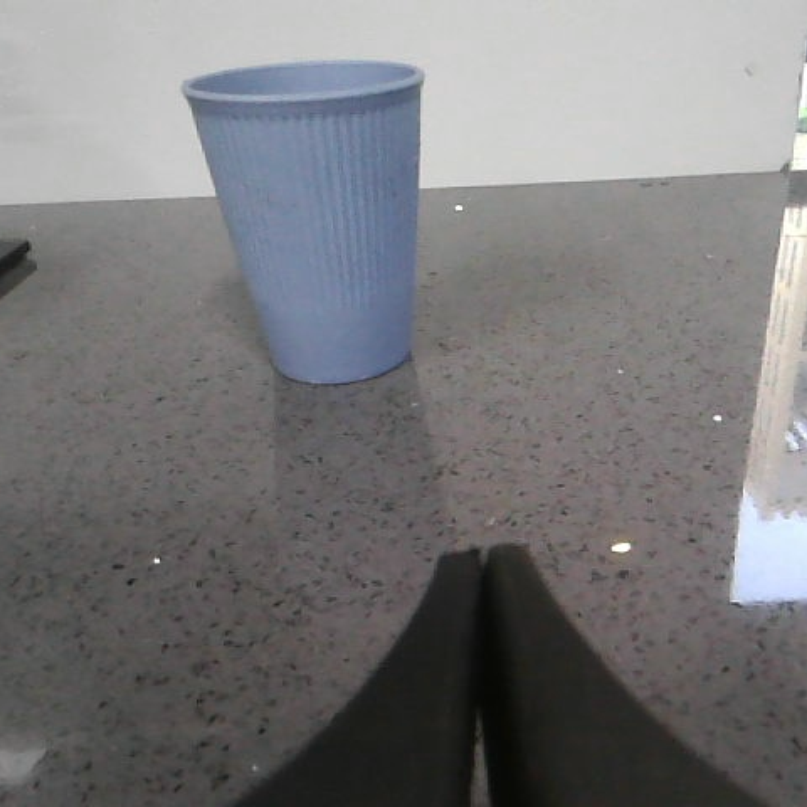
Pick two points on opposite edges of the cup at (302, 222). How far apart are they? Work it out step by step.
Physical size ≈ 12.8 cm
Opposite edges: (302, 63), (302, 382)
Size in pixels = 382 - 63 = 319 px
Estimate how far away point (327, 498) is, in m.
0.25
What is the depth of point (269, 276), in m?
0.30
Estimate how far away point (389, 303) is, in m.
0.31
